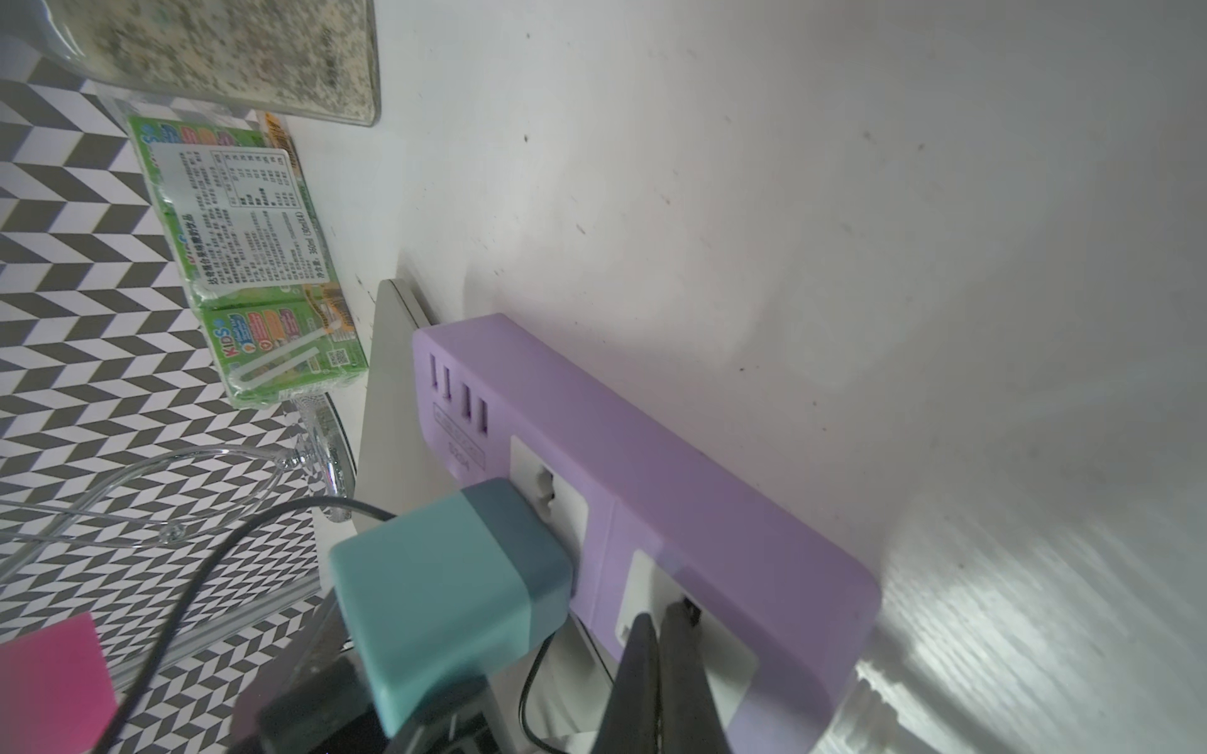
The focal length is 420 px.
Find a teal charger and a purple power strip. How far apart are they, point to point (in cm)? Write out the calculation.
Teal charger: pixel (454, 579), depth ~ 10.3 cm
Purple power strip: pixel (769, 577), depth ~ 8.5 cm
Difference across the image ~ 7.1 cm
Depth difference = 10.3 - 8.5 = 1.8 cm
Straight-line distance = sqrt(difference across the image**2 + depth difference**2) = sqrt(7.1**2 + 1.8**2) = 7.3 cm
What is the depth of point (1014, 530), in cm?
7.5
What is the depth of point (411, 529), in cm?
11.1
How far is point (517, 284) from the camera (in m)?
0.151
